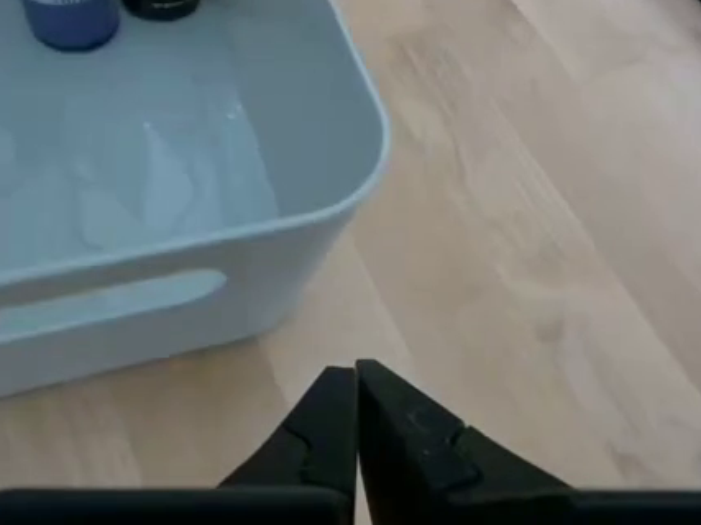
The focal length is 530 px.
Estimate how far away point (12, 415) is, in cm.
15.2
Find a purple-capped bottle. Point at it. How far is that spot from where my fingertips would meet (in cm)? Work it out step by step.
Where the fingertips would meet: at (354, 379), depth ~ 10.9 cm
Purple-capped bottle: at (91, 22), depth ~ 20.4 cm
Ahead = object depth - fingertip depth = 20.4 - 10.9 = 9.5 cm
Right of the fingertips ~ -9.2 cm
Down from the fingertips ~ -12.2 cm
Straight-line distance = sqrt(ahead**2 + right**2 + down**2) = sqrt(9.5**2 + (-9.2)**2 + (-12.2)**2) = 18.0 cm
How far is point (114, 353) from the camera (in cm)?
14.9
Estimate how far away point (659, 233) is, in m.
0.212
